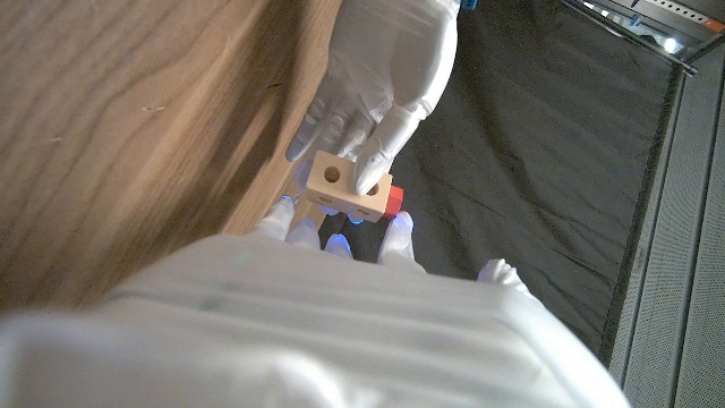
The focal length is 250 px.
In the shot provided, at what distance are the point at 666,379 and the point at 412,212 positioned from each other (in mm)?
1354

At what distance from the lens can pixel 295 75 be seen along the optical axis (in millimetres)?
265

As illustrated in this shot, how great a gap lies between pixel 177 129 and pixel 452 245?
0.653 metres

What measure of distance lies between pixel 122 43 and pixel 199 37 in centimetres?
4.4

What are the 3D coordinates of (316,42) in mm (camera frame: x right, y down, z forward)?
(-56, -173, 277)

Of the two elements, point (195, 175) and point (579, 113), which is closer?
point (195, 175)

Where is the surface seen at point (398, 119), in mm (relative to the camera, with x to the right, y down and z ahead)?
(22, -63, 183)

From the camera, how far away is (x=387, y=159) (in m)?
0.189

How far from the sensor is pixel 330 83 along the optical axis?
22.7 cm

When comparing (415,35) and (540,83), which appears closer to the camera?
(415,35)

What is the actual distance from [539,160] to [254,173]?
0.808 m

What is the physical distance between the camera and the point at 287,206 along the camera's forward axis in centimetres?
14.6

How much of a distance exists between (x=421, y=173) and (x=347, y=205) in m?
0.563

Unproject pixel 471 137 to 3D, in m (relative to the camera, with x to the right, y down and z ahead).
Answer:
(0.315, -0.209, 0.759)

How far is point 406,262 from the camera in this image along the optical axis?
4.77 inches

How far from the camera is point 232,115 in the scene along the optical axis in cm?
20.6

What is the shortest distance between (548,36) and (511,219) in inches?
23.82

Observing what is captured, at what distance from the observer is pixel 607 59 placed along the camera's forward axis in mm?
833

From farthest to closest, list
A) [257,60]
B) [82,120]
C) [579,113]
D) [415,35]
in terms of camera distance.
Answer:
[579,113] → [257,60] → [415,35] → [82,120]

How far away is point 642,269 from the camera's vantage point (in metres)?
1.233

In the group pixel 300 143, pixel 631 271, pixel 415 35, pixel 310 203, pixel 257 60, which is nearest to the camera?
pixel 415 35

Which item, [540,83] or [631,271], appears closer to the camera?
[631,271]

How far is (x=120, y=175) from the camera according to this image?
0.472 ft
